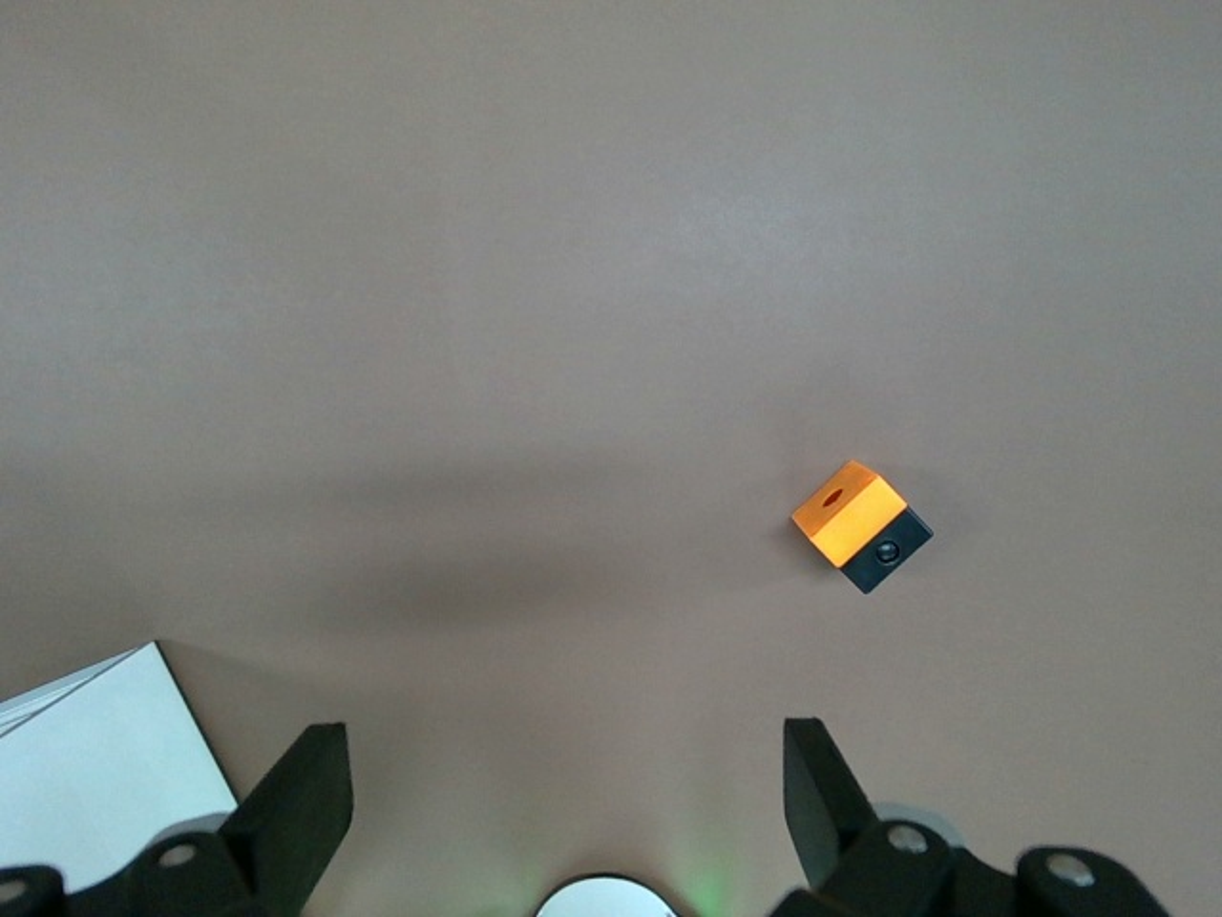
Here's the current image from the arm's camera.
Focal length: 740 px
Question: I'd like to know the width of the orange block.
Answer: The orange block: about 2.7 inches.

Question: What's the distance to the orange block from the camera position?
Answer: Roughly 21.8 inches.

